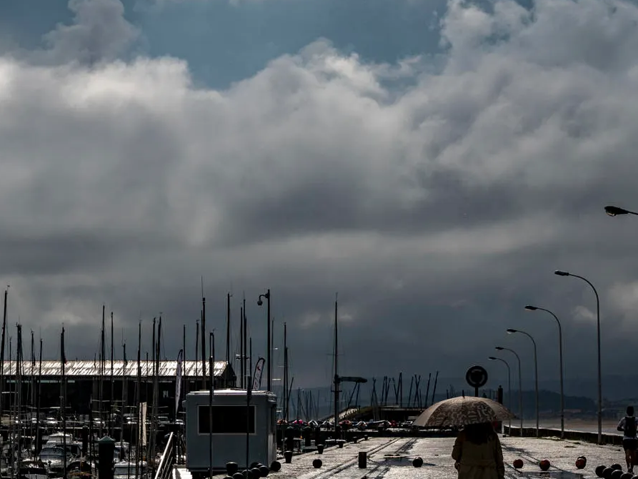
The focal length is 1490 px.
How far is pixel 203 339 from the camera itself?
2936 inches

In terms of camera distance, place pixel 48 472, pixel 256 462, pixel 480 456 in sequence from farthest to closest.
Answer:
1. pixel 48 472
2. pixel 256 462
3. pixel 480 456

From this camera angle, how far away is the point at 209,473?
156 ft

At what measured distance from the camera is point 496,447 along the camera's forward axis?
18836mm

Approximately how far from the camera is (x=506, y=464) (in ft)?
179

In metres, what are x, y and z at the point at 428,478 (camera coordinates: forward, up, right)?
(43.17, -6.96, 3.18)

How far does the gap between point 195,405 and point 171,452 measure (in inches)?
470

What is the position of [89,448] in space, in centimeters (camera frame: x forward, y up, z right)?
(7973, -1106, -1208)

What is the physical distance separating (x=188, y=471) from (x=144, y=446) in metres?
22.2

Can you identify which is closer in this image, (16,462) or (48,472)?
(16,462)

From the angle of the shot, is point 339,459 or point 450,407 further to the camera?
point 339,459

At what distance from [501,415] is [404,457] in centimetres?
4199

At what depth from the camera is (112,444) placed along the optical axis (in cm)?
3979

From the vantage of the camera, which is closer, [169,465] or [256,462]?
[256,462]

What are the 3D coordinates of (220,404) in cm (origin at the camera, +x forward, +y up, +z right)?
(5223, -574, -342)

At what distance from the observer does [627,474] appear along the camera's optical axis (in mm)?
38001

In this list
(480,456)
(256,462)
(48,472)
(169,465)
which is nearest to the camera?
(480,456)

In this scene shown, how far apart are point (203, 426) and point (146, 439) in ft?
70.6

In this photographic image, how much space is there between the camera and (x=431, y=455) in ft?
213

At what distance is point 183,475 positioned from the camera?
67566mm

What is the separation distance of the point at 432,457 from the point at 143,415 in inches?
630

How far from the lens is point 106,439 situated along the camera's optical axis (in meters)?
41.7

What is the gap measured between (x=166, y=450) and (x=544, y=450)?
822 inches
